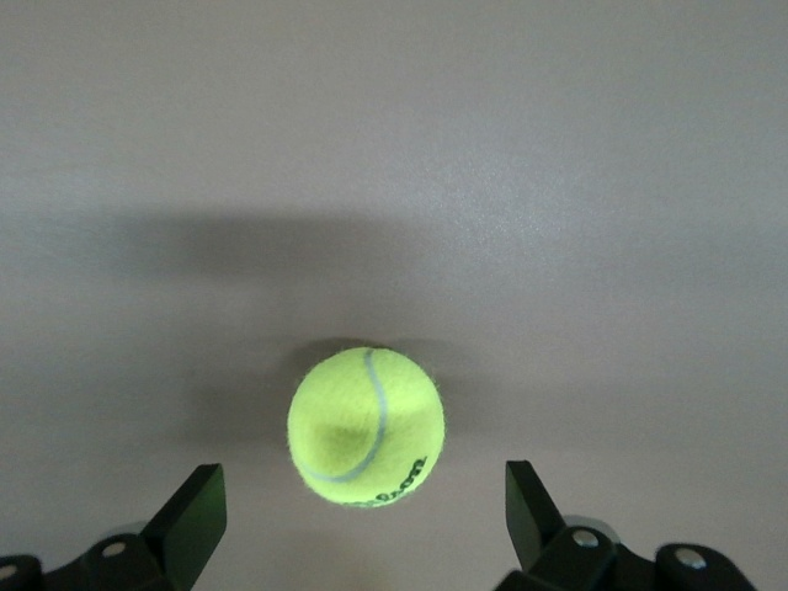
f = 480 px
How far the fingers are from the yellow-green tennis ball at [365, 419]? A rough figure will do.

3 cm

